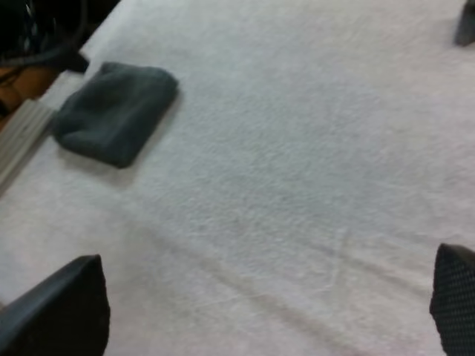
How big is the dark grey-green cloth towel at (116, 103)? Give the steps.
Real span ≈ 14.0 cm
Opposite edges: (83, 155), (140, 67)
Apparent span = sqrt((140 - 83)^2 + (155 - 67)^2) = 105 px
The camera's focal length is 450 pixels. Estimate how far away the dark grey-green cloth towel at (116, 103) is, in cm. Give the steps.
Distance from the camera = focal length * real span / apparent span = 450 * 14.0 / 105 = 60.0 cm
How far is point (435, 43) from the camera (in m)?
0.489
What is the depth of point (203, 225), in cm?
48.4
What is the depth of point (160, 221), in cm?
51.0
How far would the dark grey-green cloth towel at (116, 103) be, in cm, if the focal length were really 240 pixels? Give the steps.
Distance from the camera = focal length * real span / apparent span = 240 * 14.0 / 105 = 32.0 cm
